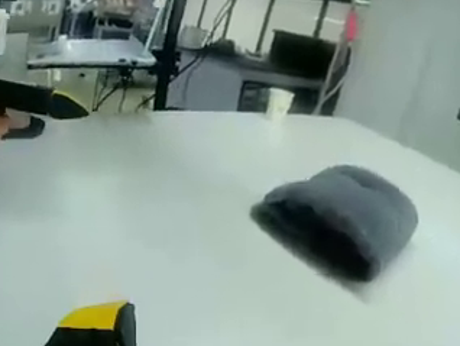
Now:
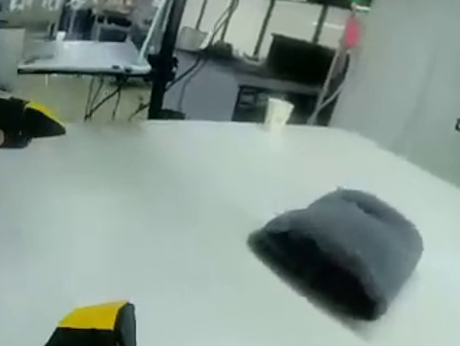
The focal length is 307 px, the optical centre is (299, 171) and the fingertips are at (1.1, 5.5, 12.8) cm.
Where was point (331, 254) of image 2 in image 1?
[325, 216]
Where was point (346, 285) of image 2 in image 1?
[342, 247]
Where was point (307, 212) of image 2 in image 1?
[305, 184]
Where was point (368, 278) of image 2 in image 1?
[361, 239]
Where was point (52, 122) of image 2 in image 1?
[77, 106]
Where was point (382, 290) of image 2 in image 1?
[375, 251]
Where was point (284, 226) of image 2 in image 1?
[282, 196]
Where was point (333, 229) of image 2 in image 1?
[328, 196]
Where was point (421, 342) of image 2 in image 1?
[417, 305]
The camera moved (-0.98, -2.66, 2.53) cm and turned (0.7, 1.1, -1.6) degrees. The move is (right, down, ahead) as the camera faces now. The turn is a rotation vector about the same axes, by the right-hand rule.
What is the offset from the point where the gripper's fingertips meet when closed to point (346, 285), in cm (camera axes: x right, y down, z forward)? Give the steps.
Match in image 1: (342, 247)
Lens distortion: too large to triangulate
Estimated depth ≈ 30.3 cm
Right of the camera ≈ 4.9 cm
Down from the camera ≈ 12.0 cm
From the fingertips = (right, down, depth) - fingertips = (4.9, 12.0, 30.3) - (1.1, 5.5, 12.8) = (3.8, 6.5, 17.5) cm
Between the fingers? no
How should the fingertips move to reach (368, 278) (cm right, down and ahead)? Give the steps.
Match in image 1: (361, 239)
Lens distortion: too large to triangulate
Estimated depth ≈ 27.0 cm
Right of the camera ≈ 6.4 cm
Down from the camera ≈ 10.0 cm
From the fingertips = (right, down, depth) - fingertips = (6.4, 10.0, 27.0) - (1.1, 5.5, 12.8) = (5.3, 4.5, 14.2) cm
Between the fingers? no
